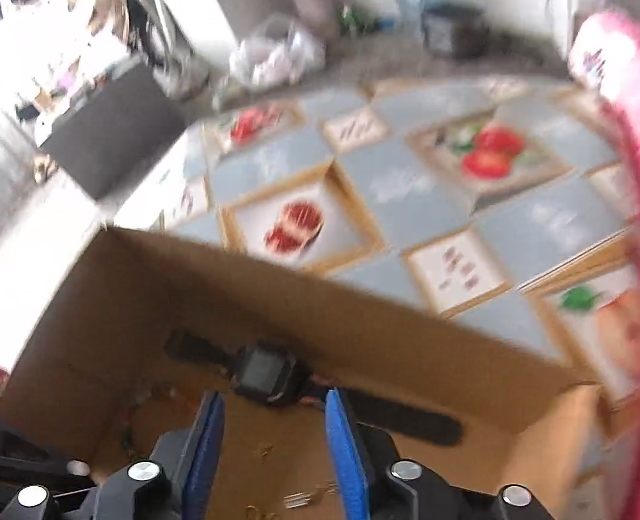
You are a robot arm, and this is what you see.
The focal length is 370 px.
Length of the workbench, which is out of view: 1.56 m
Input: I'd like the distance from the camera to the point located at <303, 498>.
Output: The depth is 19.9 cm.
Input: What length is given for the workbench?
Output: The workbench is given as 1.56 m long.
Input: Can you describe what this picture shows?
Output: A gripper with two blue-padded jaws is over an open cardboard box holding a black watch and some small trinkets, with a fruit-patterned surface beyond it.
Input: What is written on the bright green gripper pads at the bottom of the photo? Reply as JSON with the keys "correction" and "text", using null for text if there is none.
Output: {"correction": "The gripper pads are blue, not green.", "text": null}
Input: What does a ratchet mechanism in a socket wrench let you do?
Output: It lets you keep turning a fastener in one direction by swinging the handle back and forth without taking the tool off.
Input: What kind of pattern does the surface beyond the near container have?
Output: It has a patchwork of blue-grey squares and framed pictures of fruit.
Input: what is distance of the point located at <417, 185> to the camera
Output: About 32.8 cm from the camera.
